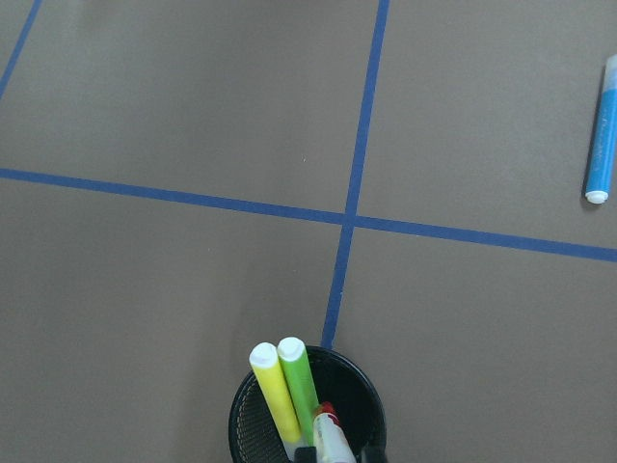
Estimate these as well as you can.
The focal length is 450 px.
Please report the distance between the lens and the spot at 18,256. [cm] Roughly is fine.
I'd say 43cm.
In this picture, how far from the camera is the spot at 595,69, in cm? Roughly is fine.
The camera is 40cm from the spot at 595,69.
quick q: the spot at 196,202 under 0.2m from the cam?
Nope
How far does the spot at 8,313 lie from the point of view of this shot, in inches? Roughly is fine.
It's roughly 16in from the lens.
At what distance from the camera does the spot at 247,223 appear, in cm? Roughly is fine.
Its depth is about 41cm.
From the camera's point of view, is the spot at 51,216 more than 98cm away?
Nope
